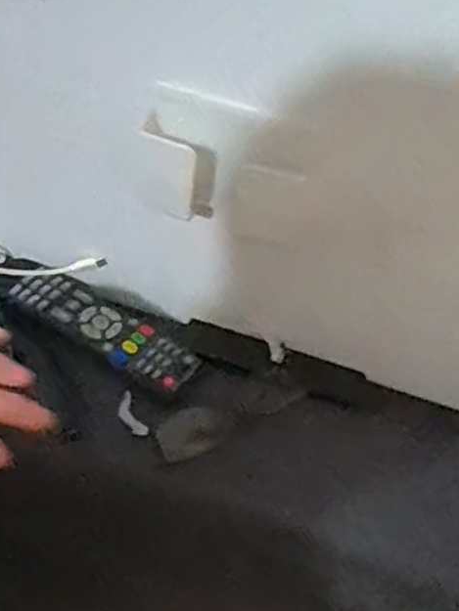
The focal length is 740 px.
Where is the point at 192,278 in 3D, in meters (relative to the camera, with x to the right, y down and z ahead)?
(-0.030, -0.021, 0.579)

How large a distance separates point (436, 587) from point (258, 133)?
0.332 m

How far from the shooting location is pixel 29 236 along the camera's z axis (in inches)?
23.47

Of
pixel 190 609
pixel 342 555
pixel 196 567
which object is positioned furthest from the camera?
pixel 190 609

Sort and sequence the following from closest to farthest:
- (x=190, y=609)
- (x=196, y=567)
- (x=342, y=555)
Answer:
(x=342, y=555), (x=196, y=567), (x=190, y=609)

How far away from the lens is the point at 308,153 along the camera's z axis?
1.358 feet

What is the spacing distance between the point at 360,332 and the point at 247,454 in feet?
0.433

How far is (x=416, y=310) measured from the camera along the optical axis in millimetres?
534

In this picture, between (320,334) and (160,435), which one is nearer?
(160,435)

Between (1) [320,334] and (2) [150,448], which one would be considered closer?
(2) [150,448]

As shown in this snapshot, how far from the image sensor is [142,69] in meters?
0.453

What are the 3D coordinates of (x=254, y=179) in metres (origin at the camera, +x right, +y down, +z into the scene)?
(0.014, -0.072, 0.432)

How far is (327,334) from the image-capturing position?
592 mm

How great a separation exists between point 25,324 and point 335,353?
246 millimetres

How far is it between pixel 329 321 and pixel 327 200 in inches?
5.82

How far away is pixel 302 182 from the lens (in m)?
0.430

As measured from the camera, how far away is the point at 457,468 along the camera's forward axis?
1.881 ft

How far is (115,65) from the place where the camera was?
0.446 meters

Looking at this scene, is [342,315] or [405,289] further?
[342,315]

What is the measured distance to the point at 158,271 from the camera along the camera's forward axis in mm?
584

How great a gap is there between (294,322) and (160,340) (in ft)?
0.349

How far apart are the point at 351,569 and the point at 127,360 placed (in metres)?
0.218

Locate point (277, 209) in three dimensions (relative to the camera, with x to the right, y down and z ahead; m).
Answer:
(0.029, -0.058, 0.460)
